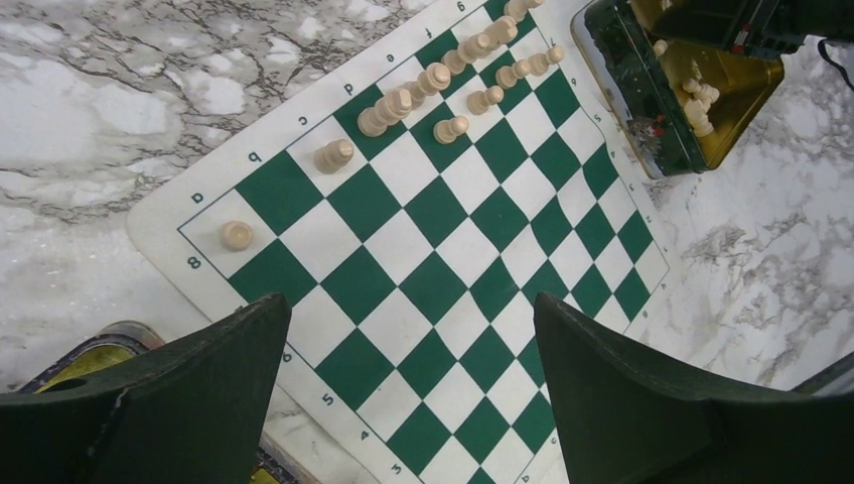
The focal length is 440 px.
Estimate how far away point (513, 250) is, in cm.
33.4
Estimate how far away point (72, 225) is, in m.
0.212
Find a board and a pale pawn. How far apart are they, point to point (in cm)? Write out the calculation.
Board: at (410, 247), depth ≈ 29.4 cm
Pale pawn: at (487, 98), depth ≈ 29.9 cm
Gap across the image ≈ 11.5 cm
Depth gap = 29.9 - 29.4 = 0.5 cm
Total distance = sqrt(gap across the image^2 + depth gap^2) = sqrt(11.5^2 + 0.5^2) = 11.5 cm
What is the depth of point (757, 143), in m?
0.499
